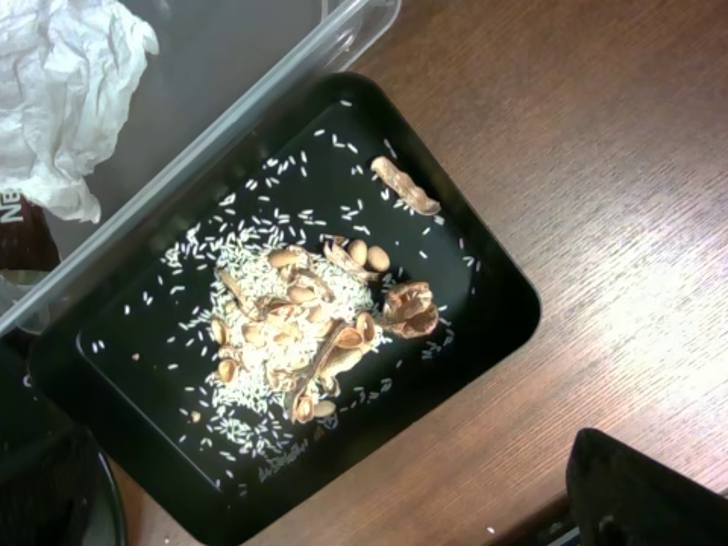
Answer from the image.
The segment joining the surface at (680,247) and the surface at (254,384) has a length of 29.2 centimetres.
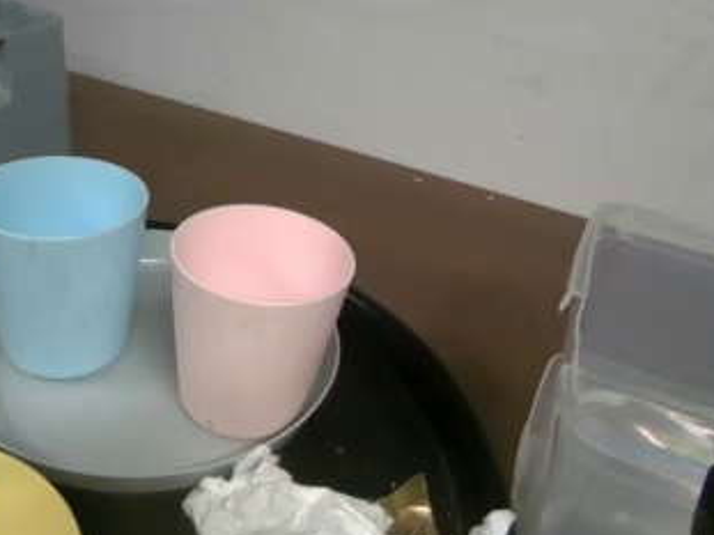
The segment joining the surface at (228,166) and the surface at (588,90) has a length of 28.7 centimetres.
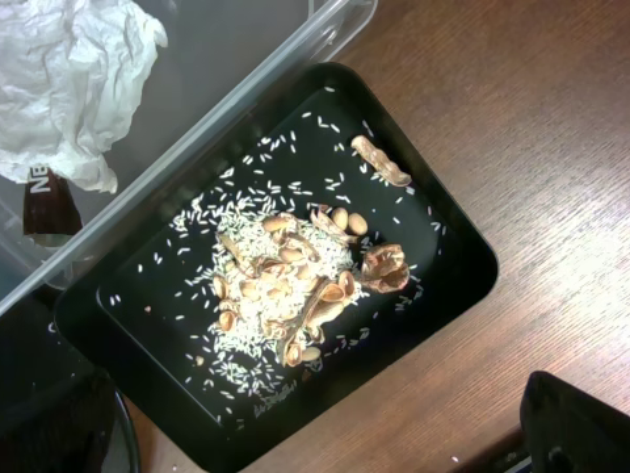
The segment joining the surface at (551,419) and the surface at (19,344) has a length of 39.7 centimetres.
